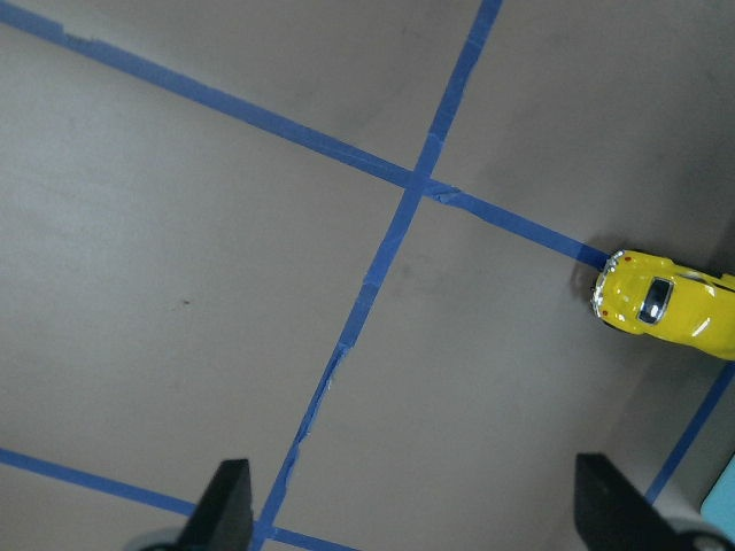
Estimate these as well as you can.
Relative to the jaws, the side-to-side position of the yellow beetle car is 0.139 m right.
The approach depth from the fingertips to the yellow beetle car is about 0.139 m.
